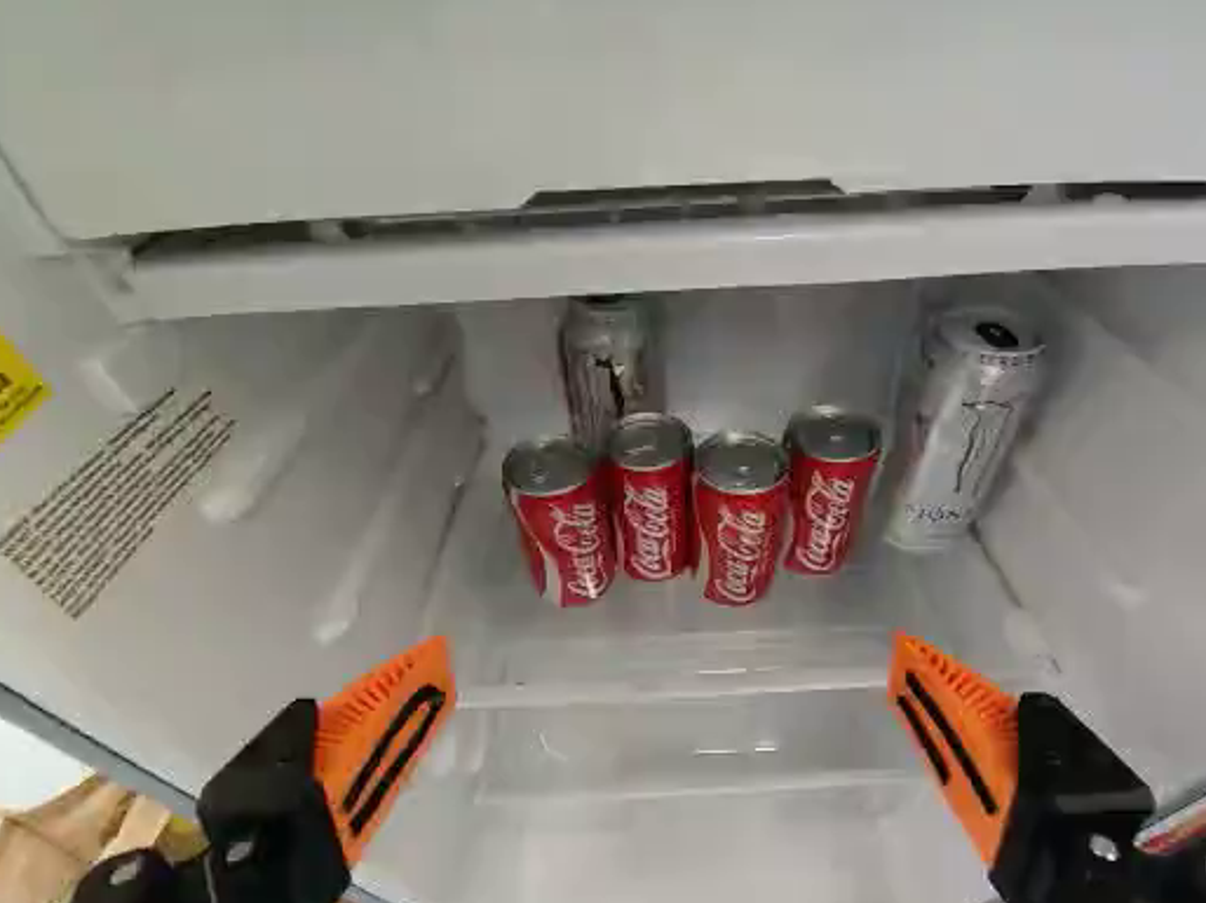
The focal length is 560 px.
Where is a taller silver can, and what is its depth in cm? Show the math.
Pixel: (963, 428)
Opposite edges: (945, 544), (993, 305)
Size in pixels = sqrt((993 - 945)**2 + (544 - 305)**2) = 244 px
True size ~ 14.7 cm
Depth = focal length * true size / size in pixels = 560 * 14.7 / 244 = 33.7 cm
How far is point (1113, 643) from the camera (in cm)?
28.3
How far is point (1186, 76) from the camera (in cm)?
12.9
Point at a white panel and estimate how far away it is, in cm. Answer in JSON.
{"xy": [667, 69], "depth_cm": 12.4}
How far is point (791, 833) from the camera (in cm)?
57.9
